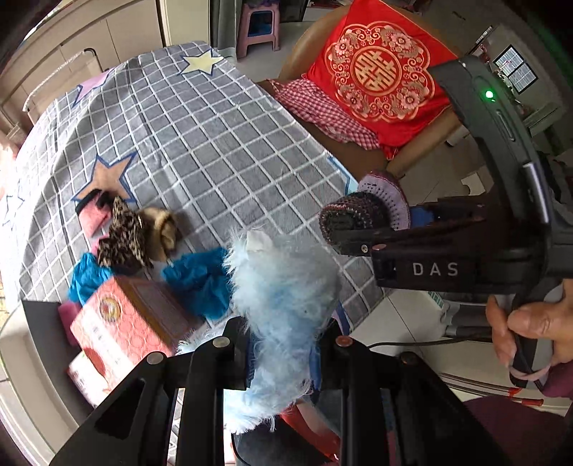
Operator: camera to the tabletop at column 222, row 151 distance pls
Tell me briefly.
Robot: The camera is 0.323 m from the tabletop at column 222, row 151.
Operator: camera to the spot at pixel column 300, row 195 distance pls
Tell me briefly.
Robot: The camera is 0.327 m from the spot at pixel column 300, row 195.
Operator: camera to the spot at pixel column 147, row 277 distance pls
Tell me briefly.
Robot: The camera is 0.264 m from the spot at pixel column 147, row 277.
Operator: camera to the spot at pixel column 449, row 322 distance pls
Tell me briefly.
Robot: The camera is 0.884 m from the spot at pixel column 449, row 322.
Operator: camera to the spot at pixel column 409, row 364 distance pls
Tell me briefly.
Robot: The camera is 0.062 m from the spot at pixel column 409, row 364.
